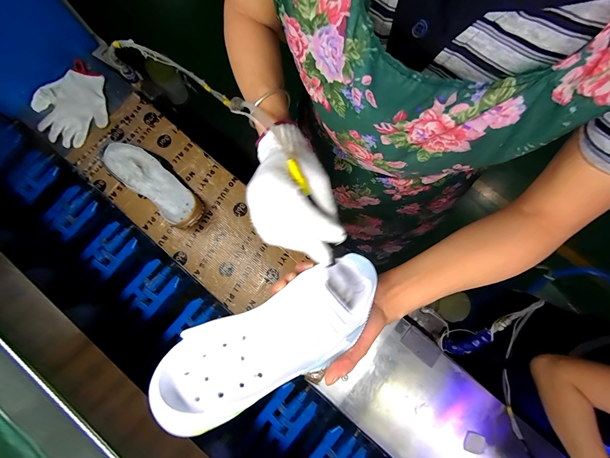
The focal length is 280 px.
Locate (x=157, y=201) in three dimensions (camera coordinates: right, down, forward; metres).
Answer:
(-0.327, -0.060, 0.619)

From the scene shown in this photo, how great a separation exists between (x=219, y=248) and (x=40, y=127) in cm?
54.3

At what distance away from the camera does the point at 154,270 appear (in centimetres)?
66.2

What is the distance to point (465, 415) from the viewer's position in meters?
0.605

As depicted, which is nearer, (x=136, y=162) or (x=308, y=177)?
(x=308, y=177)

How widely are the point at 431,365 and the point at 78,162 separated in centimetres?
94.3

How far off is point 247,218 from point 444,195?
1.375 ft

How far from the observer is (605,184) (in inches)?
9.51

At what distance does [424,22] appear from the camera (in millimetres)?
195

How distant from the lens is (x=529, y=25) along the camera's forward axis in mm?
168

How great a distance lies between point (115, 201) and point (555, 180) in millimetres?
792

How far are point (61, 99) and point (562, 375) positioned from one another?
1262mm

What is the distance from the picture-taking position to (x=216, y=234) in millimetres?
646

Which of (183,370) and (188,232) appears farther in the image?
(188,232)

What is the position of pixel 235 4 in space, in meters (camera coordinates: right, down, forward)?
(-0.086, -0.281, 0.348)

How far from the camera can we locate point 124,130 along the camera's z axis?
2.281 feet

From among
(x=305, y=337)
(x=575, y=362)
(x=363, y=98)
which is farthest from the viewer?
(x=575, y=362)

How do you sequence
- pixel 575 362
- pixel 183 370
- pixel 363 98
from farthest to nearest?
1. pixel 575 362
2. pixel 183 370
3. pixel 363 98

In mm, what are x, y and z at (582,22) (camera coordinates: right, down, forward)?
(156, -116, 157)

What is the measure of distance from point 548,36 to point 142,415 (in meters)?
0.789

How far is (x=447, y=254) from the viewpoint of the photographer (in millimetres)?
337

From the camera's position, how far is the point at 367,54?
19.3cm

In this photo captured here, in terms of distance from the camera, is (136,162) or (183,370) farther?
(136,162)
